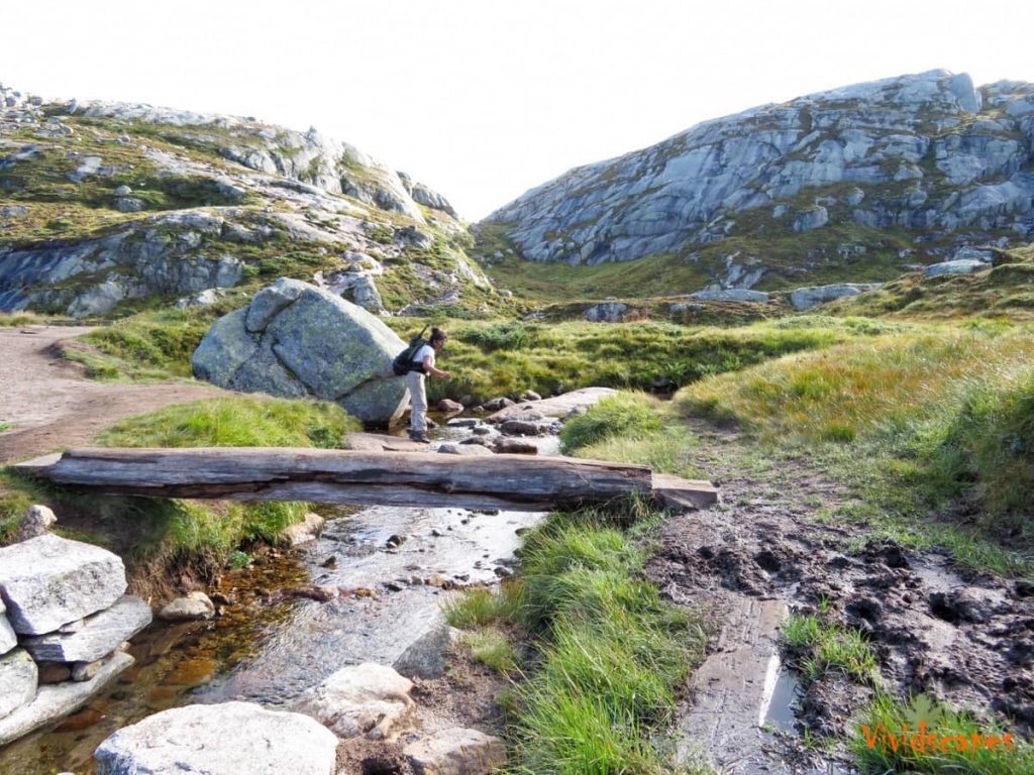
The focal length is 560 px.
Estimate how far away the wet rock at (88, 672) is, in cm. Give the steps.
Endpoints: (71, 669), (104, 664)
Real span: about 32.3 cm
Apparent span = sqrt((104 - 71)^2 + (669 - 664)^2) = 33 px
Distance = focal length * real span / apparent span = 560 * 32.3 / 33 = 548.1 cm
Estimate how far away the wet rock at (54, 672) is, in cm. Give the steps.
Endpoints: (38, 673), (71, 673)
Real span: about 32.1 cm
Apparent span = 71 - 38 = 33 px
Distance = focal length * real span / apparent span = 560 * 32.1 / 33 = 544.7 cm
